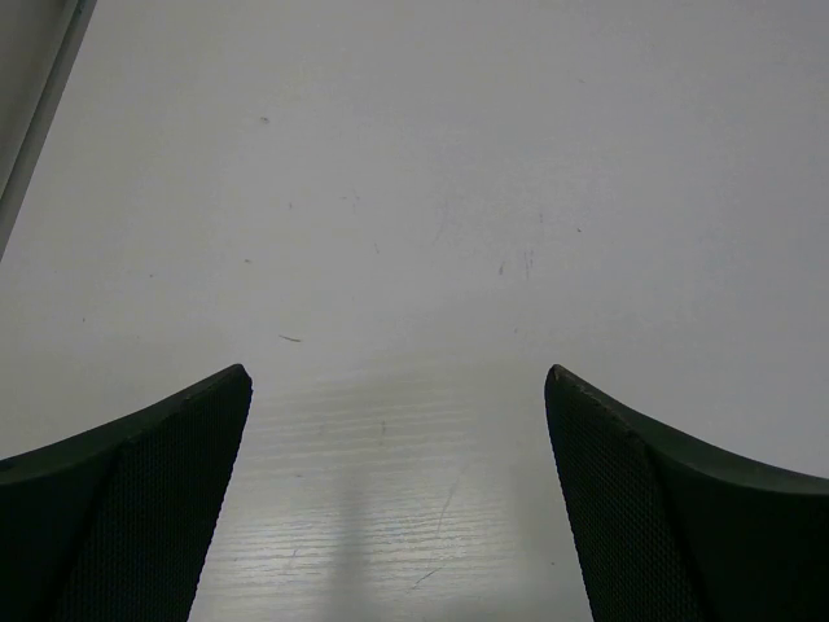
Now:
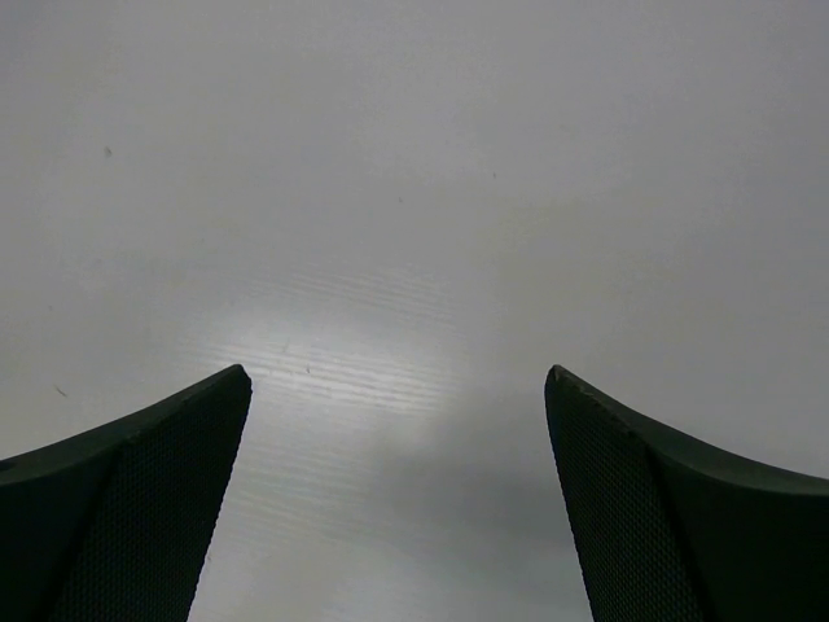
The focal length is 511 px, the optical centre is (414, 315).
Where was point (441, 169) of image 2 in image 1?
[608, 40]
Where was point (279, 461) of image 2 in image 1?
[607, 315]
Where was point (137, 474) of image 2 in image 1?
on the gripper
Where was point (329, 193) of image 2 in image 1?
[514, 81]
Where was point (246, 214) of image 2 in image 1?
[438, 116]
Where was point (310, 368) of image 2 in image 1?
[586, 218]
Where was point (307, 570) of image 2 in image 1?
[717, 419]
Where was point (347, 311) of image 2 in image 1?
[593, 160]
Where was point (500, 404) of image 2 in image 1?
[804, 189]
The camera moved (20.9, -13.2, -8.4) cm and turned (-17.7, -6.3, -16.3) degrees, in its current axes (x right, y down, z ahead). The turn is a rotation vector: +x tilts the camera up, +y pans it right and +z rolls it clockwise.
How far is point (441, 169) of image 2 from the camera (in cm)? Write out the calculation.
Same point in image 1: (608, 40)
Lens distortion: small
With the camera's turn undone = (608, 40) rotated by (17.7, 6.3, 16.3) degrees = (856, -135)
Parallax in x = 856 - 441 = 415 px
Pixels from centre = 856 - 414 = 442 px
Depth = (focal length * move right - pixels from centre * move ahead) / parallax = (511 * 20.9 - 442 * (-8.4)) / 415 = (10679.9 - (-3712.8)) / 415 = 14392.7 / 415 = 34.7 cm
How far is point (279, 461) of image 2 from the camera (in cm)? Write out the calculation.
Same point in image 1: (607, 315)
Lens distortion: small
With the camera's turn undone = (607, 315) rotated by (17.7, 6.3, 16.3) degrees = (696, 219)
Parallax in x = 696 - 279 = 417 px
Pixels from centre = 696 - 414 = 282 px
Depth = (focal length * move right - pixels from centre * move ahead) / parallax = (511 * 20.9 - 282 * (-8.4)) / 417 = (10679.9 - (-2368.8)) / 417 = 13048.7 / 417 = 31.3 cm
